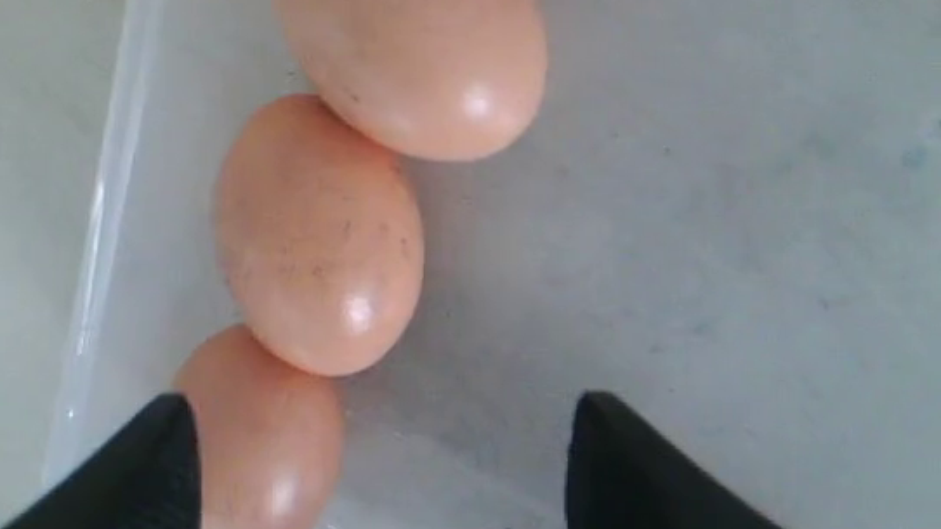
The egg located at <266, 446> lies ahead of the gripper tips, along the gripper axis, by 1.8 inches.
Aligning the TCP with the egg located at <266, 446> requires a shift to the left.
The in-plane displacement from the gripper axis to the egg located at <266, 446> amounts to 0.9 inches to the left and 1.2 inches down.
